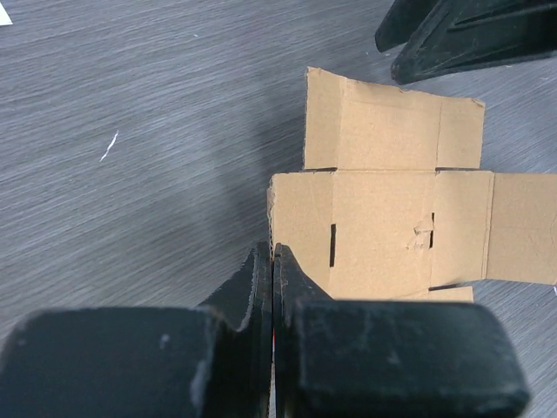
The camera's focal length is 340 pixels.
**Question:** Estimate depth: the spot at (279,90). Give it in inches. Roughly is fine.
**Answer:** 11 inches

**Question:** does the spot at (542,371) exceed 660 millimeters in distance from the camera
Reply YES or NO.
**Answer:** NO

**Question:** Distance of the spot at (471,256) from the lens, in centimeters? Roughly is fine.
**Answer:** 30 centimeters

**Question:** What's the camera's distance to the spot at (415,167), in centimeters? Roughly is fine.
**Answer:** 26 centimeters

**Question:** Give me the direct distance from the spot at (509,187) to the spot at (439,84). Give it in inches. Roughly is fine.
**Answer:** 5 inches

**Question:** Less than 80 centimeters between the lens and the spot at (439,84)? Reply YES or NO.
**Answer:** YES

